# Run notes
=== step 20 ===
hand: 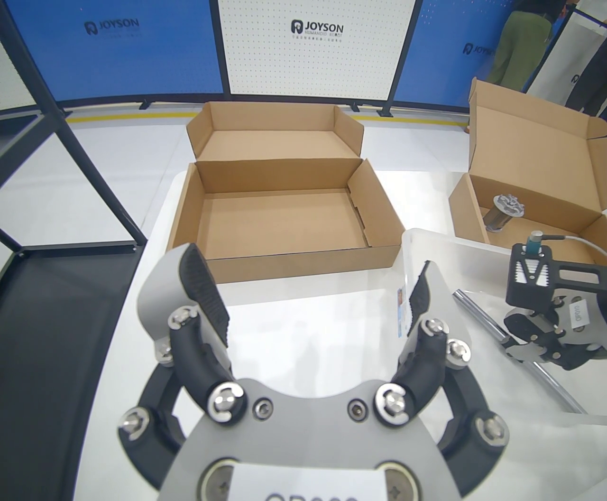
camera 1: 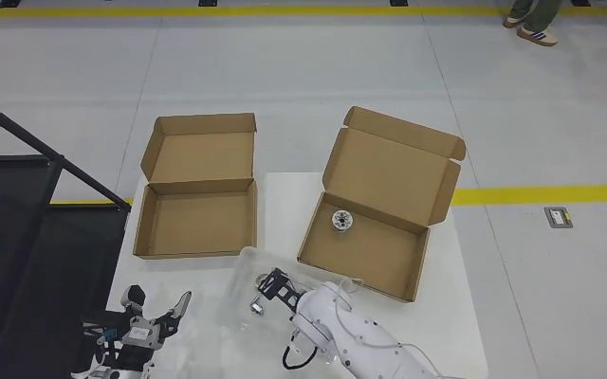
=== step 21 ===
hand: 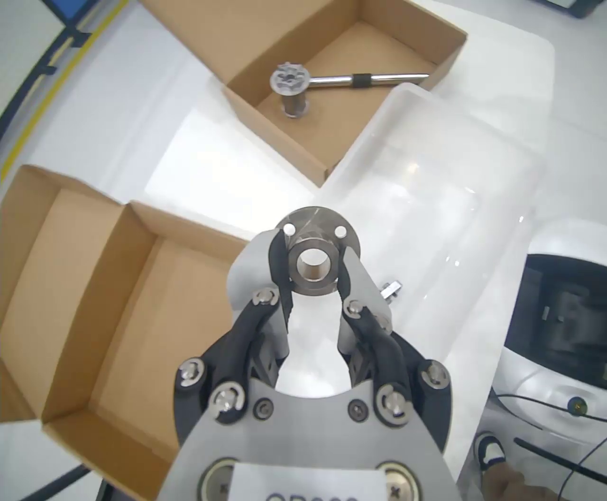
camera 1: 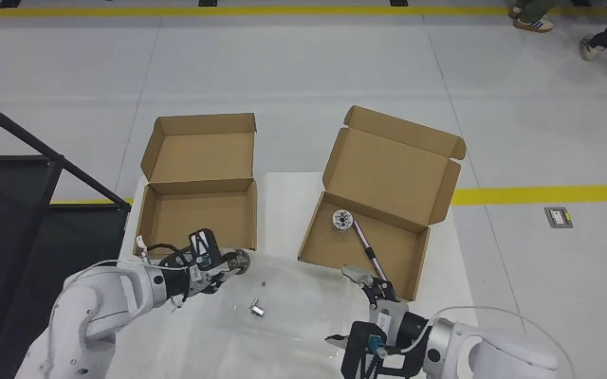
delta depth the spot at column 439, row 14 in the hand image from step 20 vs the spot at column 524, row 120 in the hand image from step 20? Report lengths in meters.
0.99 metres.

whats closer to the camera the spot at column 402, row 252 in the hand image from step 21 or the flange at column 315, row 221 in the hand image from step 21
The flange at column 315, row 221 in the hand image from step 21.

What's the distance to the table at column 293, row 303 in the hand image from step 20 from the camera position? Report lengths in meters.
0.34 metres.

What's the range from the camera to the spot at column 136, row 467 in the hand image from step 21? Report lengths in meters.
0.26 metres.

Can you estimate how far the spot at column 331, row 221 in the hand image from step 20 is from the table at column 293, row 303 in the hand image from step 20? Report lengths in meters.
0.18 metres.

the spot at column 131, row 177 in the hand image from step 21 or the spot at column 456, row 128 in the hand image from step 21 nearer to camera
The spot at column 456, row 128 in the hand image from step 21.

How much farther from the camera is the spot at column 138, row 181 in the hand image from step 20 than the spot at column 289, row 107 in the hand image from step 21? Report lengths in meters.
0.92 metres.

